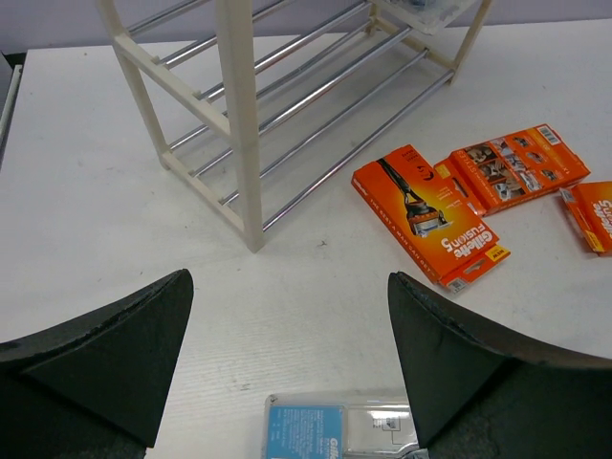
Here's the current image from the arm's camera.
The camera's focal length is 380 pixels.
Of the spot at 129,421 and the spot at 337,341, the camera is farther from the spot at 337,341.
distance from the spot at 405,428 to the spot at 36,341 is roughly 14.9 inches
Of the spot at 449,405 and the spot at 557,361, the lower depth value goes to the spot at 557,361.
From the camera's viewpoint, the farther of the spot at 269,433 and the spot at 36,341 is the spot at 269,433.
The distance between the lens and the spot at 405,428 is 14.7 inches.
